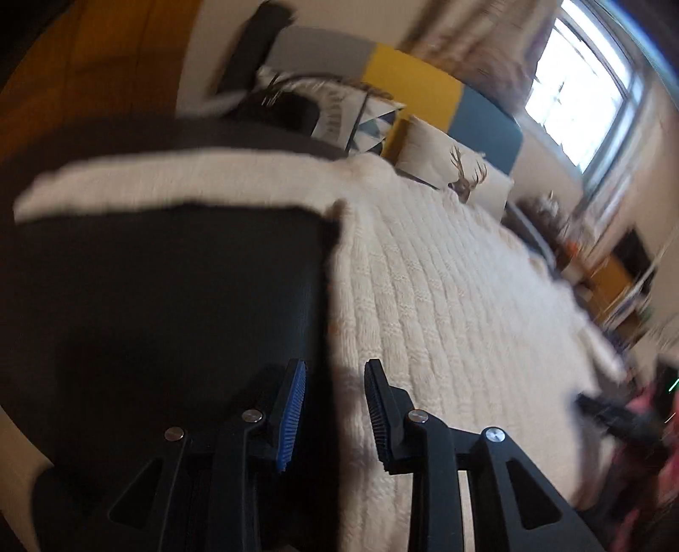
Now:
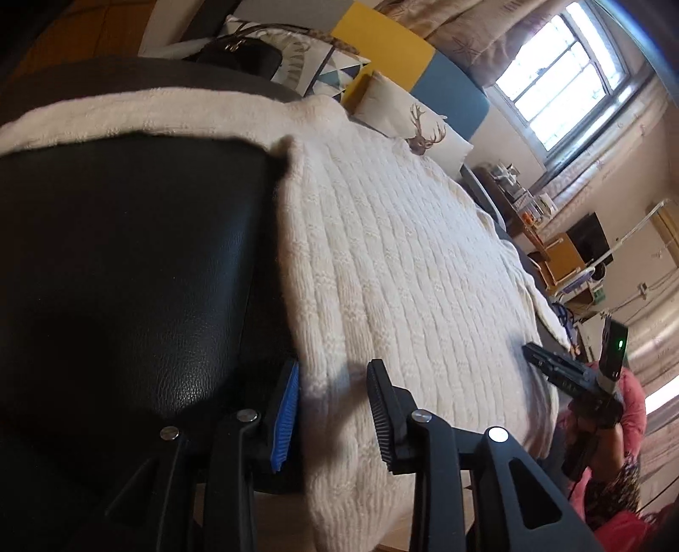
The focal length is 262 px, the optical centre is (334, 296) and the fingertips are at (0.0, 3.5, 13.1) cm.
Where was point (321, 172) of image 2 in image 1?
[371, 238]
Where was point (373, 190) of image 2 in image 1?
[425, 251]
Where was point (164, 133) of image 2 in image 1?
[219, 205]
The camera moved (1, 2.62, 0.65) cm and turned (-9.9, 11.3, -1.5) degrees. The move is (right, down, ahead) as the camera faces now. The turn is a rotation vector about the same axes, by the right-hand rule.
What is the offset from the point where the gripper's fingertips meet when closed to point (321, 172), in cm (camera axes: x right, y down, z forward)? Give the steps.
Same point in image 1: (371, 238)
Lens distortion: too large to triangulate
Depth ≈ 20.9 cm
Right of the camera ≈ -1.1 cm
Down from the camera ≈ -10.8 cm
Offset = (right, down, depth) - fingertips = (-1.1, -10.8, 20.9) - (0.0, 3.5, 13.1) = (-1.1, -14.3, 7.8) cm
Between the fingers? no
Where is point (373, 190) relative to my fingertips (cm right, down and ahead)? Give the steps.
Same point in image 1: (425, 251)
Lens distortion: too large to triangulate
Depth ≈ 24.3 cm
Right of the camera ≈ 3.9 cm
Down from the camera ≈ -10.5 cm
Offset = (right, down, depth) - fingertips = (3.9, -10.5, 24.3) - (0.0, 3.5, 13.1) = (3.9, -14.0, 11.2) cm
Between the fingers? no
